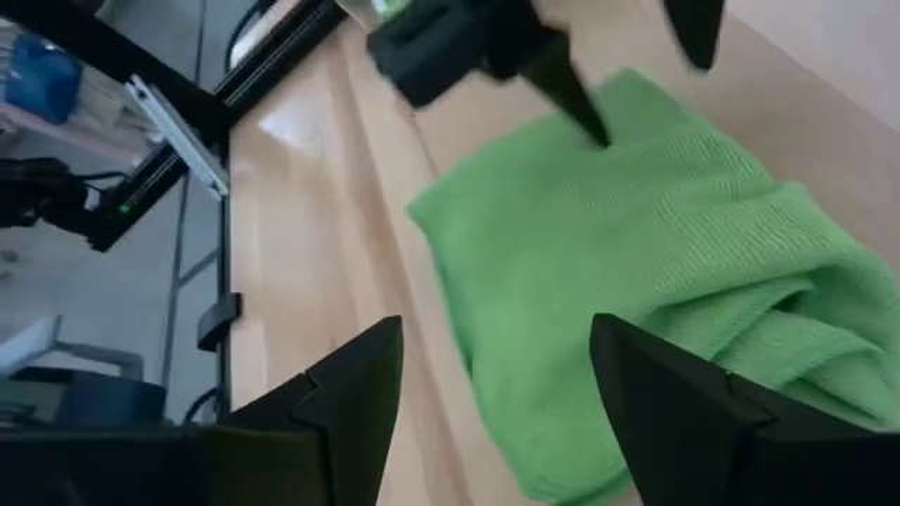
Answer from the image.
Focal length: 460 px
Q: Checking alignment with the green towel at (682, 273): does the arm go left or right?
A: Right
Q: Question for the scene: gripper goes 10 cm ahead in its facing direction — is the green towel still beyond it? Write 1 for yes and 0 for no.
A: 0
